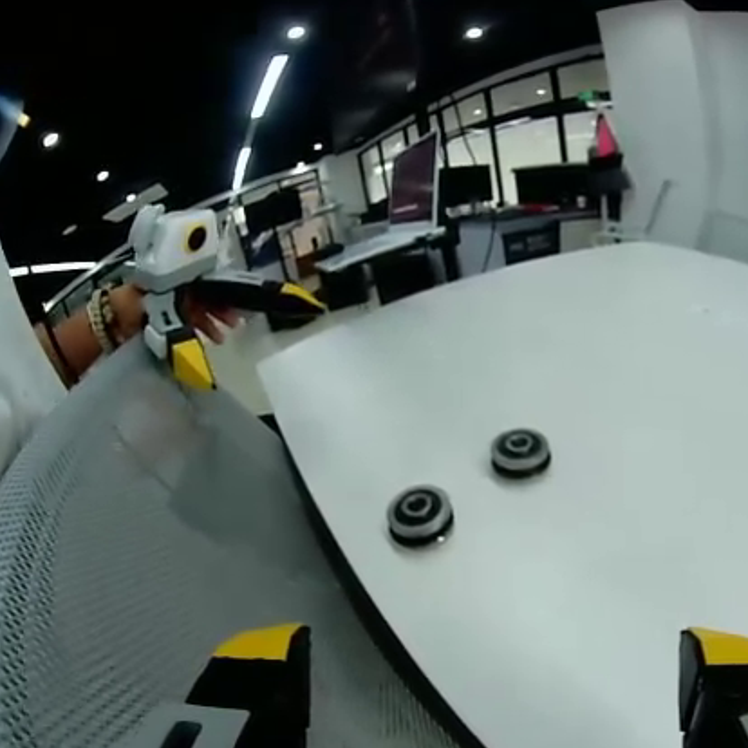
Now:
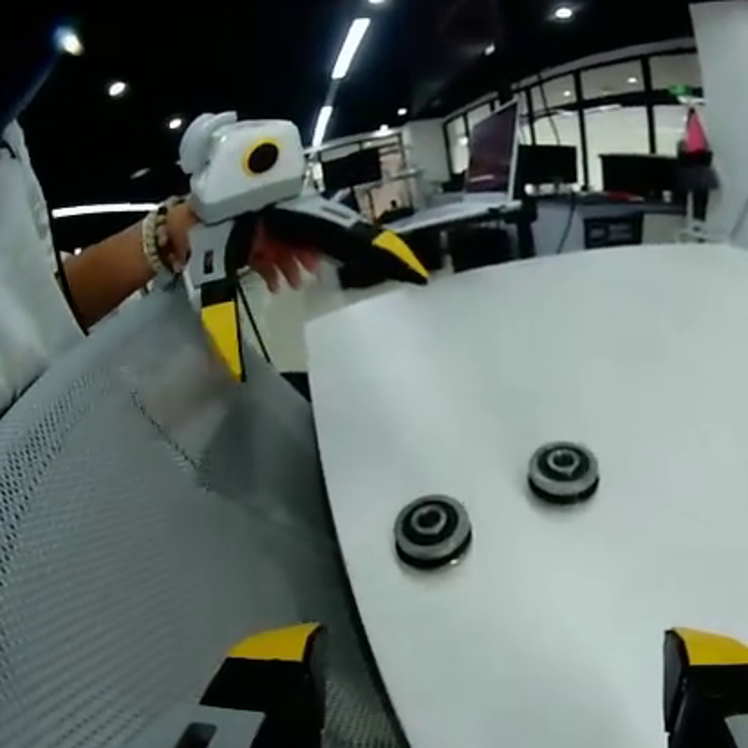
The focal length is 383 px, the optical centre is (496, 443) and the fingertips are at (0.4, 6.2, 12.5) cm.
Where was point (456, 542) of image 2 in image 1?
[441, 521]
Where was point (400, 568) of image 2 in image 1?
[394, 548]
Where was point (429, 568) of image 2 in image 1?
[420, 545]
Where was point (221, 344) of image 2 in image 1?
[197, 369]
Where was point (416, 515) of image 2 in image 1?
[405, 503]
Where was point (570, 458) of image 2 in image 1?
[524, 440]
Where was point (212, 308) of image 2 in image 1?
[182, 344]
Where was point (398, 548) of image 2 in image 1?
[391, 531]
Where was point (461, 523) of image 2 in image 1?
[444, 505]
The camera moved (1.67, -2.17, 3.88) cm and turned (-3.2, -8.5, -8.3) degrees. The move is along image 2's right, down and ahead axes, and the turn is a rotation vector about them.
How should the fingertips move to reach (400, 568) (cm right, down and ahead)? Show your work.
In image 1: (394, 548)
Lens distortion: small
Corrected for the turn = (394, 548) rotated by (3.2, 8.5, 8.3) degrees = (442, 512)
Disparity in y = 512 − 568 = -56 px
Pixels from centre = 512 − 443 = 69 px
Depth = (focal length × move down − pixels from centre × move ahead) / disparity = (383 × (-2.17) − 69 × 3.88) / (-56) = (-831.11 − 267.72) / (-56) = -1098.83 / (-56) = 19.6 cm
Right of the camera ≈ -5.2 cm
Down from the camera ≈ 6.8 cm
Offset = (right, down, depth) − fingertips = (-5.2, 6.8, 19.6) − (0.4, 6.2, 12.5) = (-5.6, 0.6, 7.1) cm
Is that point where the fingertips would close? no
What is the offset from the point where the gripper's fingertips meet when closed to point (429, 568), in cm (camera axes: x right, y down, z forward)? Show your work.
In image 1: (420, 545)
Lens distortion: small
Corrected for the turn = (420, 545) rotated by (3.2, 8.5, 8.3) degrees = (466, 513)
Disparity in y = 513 − 568 = -55 px
Pixels from centre = 513 − 443 = 70 px
Depth = (focal length × move down − pixels from centre × move ahead) / disparity = (383 × (-2.17) − 70 × 3.88) / (-55) = (-831.11 − 271.6) / (-55) = -1102.71 / (-55) = 20.0 cm
Right of the camera ≈ -3.7 cm
Down from the camera ≈ 6.9 cm
Offset = (right, down, depth) − fingertips = (-3.7, 6.9, 20.0) − (0.4, 6.2, 12.5) = (-4.1, 0.7, 7.5) cm
Is that point where the fingertips would close? no
